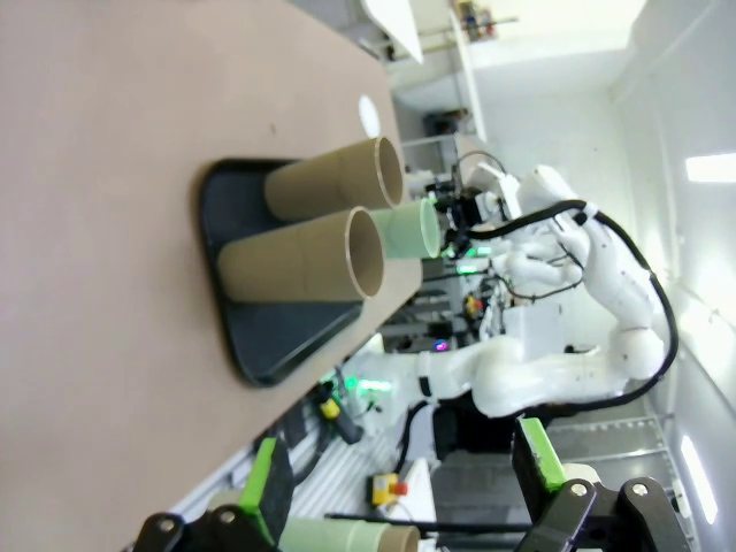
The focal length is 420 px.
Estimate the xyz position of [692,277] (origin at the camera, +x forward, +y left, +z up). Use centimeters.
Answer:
(309.9, -304.4, 4.8)

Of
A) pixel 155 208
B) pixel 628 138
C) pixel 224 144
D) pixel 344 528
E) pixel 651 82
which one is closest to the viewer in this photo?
pixel 155 208

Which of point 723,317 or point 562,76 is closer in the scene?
point 723,317

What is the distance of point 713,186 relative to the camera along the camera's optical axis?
2527 mm

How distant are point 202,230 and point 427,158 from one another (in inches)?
142.42

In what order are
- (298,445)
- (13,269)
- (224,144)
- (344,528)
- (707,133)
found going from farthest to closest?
(707,133)
(298,445)
(344,528)
(224,144)
(13,269)

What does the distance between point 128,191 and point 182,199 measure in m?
0.067

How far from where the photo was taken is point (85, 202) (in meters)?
0.280

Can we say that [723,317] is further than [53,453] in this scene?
Yes

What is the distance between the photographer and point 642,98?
351.2 cm

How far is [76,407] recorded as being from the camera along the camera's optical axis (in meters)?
0.255

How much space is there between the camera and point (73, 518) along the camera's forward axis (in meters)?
0.226

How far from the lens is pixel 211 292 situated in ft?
1.348

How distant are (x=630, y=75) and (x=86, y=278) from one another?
5.025 meters

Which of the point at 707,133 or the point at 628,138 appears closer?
the point at 707,133

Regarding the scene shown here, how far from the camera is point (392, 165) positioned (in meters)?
0.501

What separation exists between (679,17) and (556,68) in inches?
59.17

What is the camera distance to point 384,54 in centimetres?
342.8

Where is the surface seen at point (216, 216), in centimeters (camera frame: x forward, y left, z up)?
(42.5, 16.2, 7.1)

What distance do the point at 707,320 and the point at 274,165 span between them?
12.607 feet

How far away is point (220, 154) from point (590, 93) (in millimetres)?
5167

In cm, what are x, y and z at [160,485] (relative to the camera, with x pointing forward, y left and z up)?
(31.4, 18.7, -18.3)

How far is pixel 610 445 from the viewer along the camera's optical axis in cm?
356.2
